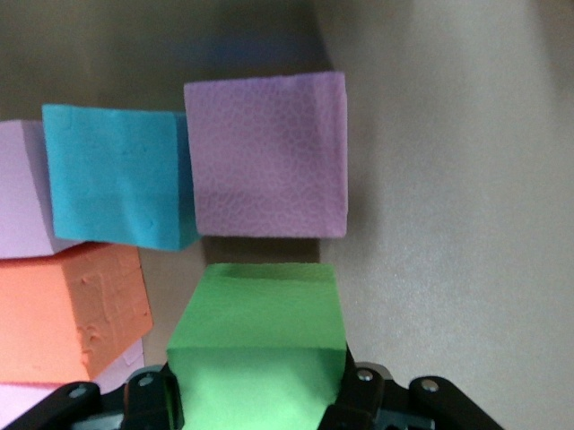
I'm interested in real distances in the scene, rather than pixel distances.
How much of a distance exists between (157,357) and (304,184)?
6.95 inches

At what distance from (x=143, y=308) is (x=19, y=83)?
0.516 ft

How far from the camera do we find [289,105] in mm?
125

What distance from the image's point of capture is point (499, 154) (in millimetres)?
176

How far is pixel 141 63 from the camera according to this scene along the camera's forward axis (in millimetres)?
195

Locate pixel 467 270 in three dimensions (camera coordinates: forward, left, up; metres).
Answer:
(0.189, -0.098, -0.030)

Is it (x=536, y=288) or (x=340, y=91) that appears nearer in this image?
(x=340, y=91)

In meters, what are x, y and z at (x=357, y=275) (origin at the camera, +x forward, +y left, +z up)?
(0.200, -0.039, -0.034)

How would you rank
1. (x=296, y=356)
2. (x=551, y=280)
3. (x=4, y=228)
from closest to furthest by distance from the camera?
1. (x=296, y=356)
2. (x=4, y=228)
3. (x=551, y=280)

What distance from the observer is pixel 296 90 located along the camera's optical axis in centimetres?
12.3

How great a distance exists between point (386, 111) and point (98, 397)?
17.2 centimetres

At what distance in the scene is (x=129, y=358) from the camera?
0.710 feet

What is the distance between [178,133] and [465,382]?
0.207 meters

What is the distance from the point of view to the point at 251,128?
12.8 centimetres

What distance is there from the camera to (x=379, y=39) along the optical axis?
174mm

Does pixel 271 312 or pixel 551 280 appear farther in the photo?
pixel 551 280

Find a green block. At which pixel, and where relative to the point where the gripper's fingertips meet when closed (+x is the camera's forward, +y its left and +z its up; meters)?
(257, 345), offset (-0.052, -0.001, 0.018)

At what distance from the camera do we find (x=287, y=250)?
0.668ft
